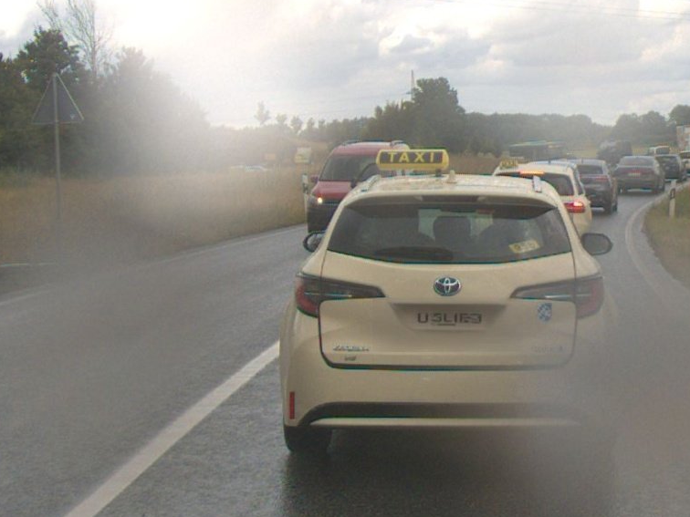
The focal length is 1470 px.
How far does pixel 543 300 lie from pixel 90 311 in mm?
9321

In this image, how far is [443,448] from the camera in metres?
7.86

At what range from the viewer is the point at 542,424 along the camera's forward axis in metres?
6.83

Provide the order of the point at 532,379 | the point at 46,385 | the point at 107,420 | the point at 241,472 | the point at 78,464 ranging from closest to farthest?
the point at 532,379, the point at 241,472, the point at 78,464, the point at 107,420, the point at 46,385

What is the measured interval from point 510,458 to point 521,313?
3.11 ft

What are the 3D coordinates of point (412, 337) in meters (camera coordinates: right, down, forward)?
(0.32, 0.35, 6.95)

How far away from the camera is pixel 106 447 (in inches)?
322

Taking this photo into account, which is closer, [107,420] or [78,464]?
[78,464]

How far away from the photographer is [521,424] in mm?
6808

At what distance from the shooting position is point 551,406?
6.75 m

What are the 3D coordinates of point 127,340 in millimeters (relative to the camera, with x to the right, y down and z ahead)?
(-1851, 662, 13007)

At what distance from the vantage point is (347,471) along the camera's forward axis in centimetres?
699

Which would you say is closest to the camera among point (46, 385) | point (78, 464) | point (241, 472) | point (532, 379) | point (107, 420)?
point (532, 379)

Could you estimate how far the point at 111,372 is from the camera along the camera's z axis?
11099 millimetres

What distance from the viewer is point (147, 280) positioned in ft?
64.4

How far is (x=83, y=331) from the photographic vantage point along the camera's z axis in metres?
13.7

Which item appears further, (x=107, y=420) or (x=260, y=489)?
(x=107, y=420)

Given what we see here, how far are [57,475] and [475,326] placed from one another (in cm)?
229

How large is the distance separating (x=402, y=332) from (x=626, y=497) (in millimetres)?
1285

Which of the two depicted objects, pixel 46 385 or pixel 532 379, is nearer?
pixel 532 379

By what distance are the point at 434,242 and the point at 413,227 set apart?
946mm

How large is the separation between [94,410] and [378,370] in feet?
10.3

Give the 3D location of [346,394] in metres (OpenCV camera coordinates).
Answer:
(0.01, 0.60, 6.91)
